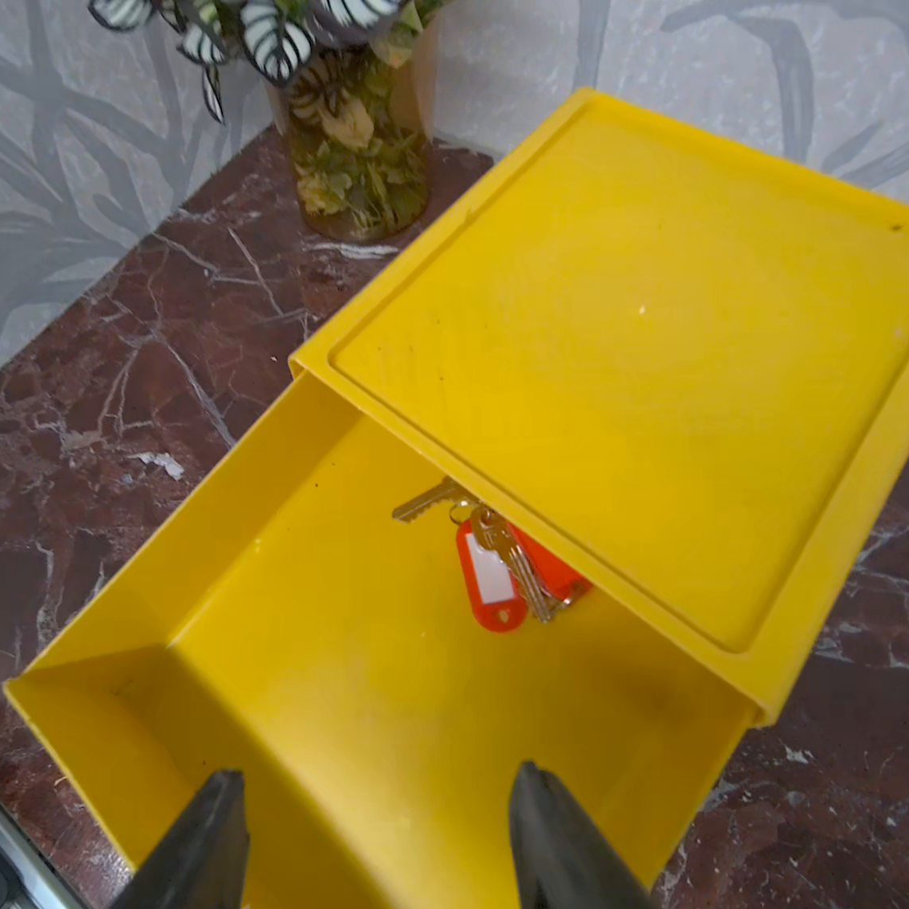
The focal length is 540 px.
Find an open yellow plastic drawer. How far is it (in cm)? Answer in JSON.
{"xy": [375, 709], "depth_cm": 22.3}
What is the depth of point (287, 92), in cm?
45.2
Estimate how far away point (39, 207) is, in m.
0.562
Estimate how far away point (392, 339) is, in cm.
21.2
